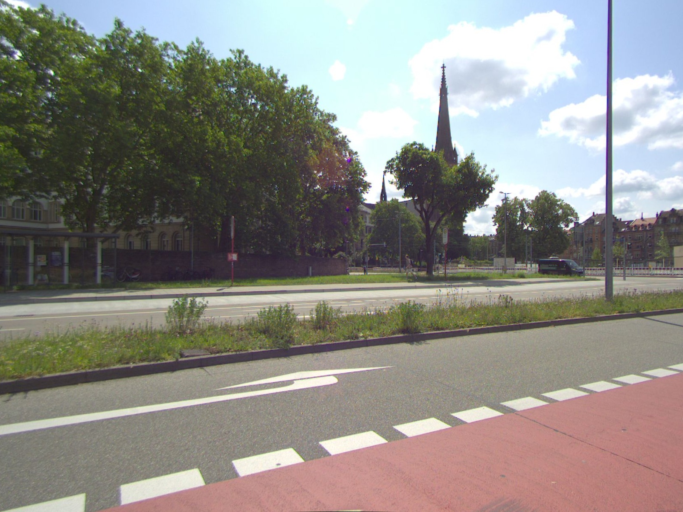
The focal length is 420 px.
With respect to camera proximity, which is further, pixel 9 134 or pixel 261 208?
pixel 261 208

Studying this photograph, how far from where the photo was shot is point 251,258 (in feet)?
133

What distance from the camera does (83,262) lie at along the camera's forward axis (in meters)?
28.0

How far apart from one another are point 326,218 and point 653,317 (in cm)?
3451

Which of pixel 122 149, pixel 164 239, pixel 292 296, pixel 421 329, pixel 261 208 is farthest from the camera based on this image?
pixel 164 239

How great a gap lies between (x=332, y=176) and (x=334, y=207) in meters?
4.03

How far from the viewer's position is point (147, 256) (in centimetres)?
3155

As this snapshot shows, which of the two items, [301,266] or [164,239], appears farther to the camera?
[164,239]

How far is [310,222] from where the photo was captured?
45.2 metres

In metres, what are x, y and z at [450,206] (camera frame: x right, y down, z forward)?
(9.30, -4.05, 35.71)

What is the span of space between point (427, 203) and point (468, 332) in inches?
1160

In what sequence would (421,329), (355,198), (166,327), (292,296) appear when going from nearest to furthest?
(166,327), (421,329), (292,296), (355,198)

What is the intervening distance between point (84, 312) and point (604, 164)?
16.2 m

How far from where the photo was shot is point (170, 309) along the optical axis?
22.9 ft

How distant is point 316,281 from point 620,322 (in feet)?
53.4

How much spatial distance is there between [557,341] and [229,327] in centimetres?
581

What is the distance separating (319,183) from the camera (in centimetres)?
4457

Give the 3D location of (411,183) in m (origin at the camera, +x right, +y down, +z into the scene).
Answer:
(5.79, -5.80, 34.81)

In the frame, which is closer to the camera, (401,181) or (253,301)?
(253,301)

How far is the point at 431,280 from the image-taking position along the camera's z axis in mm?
25492

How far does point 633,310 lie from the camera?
1143cm

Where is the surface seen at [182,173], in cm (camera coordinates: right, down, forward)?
(-1029, -513, 2730)

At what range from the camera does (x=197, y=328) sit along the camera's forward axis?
7.39 meters
